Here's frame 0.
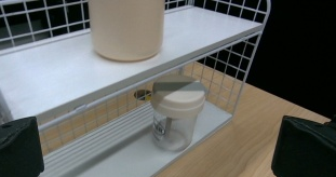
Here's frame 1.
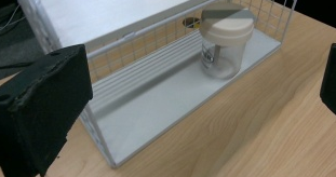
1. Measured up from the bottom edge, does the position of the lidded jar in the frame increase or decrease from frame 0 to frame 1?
increase
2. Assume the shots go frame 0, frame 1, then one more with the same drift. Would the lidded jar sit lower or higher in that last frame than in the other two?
higher
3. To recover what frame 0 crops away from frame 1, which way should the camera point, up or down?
down
